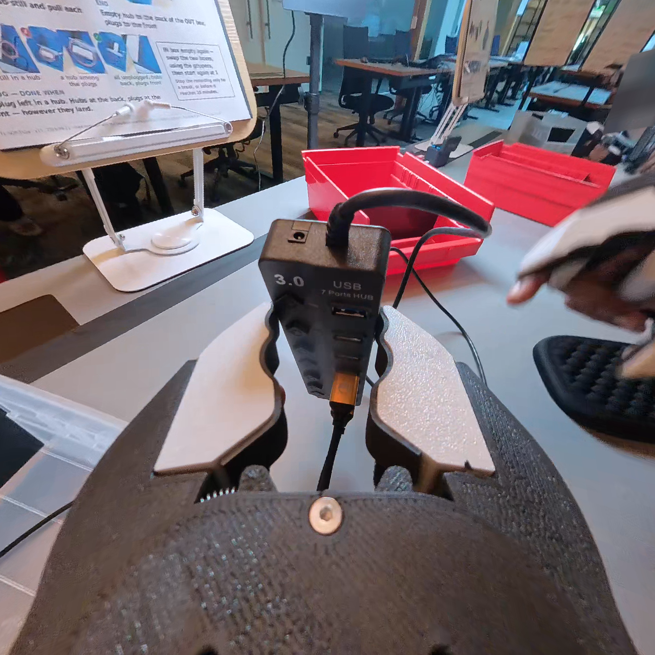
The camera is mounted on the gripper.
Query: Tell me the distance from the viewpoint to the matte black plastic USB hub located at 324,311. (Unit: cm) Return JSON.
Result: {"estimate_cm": 11.4}
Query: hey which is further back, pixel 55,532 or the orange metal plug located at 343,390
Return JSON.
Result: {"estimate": "pixel 55,532"}
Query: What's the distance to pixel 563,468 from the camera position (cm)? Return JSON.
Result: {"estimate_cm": 25.6}
